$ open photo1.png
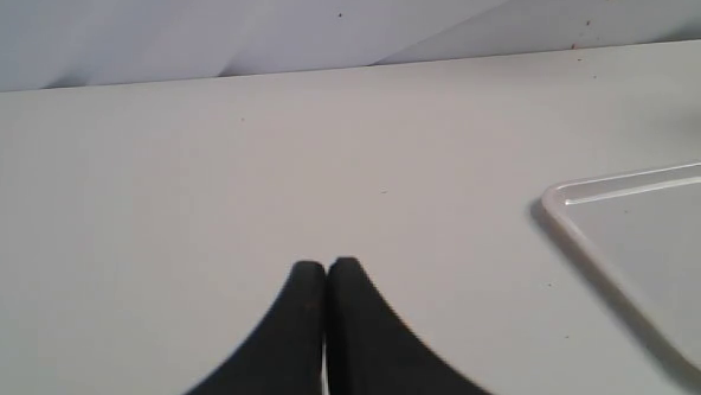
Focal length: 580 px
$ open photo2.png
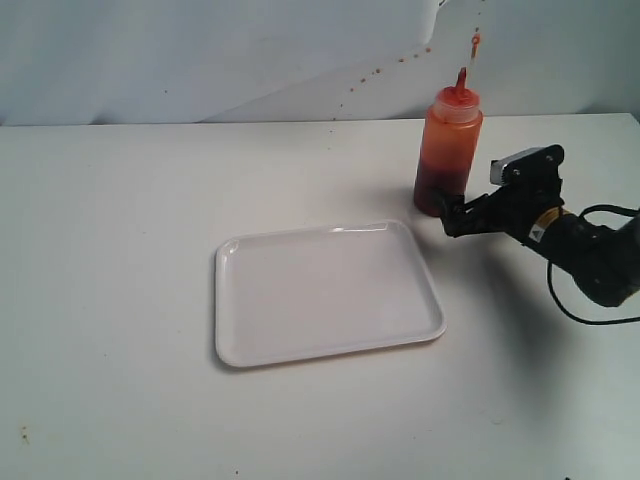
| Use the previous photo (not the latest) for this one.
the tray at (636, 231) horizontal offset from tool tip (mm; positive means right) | +225 |
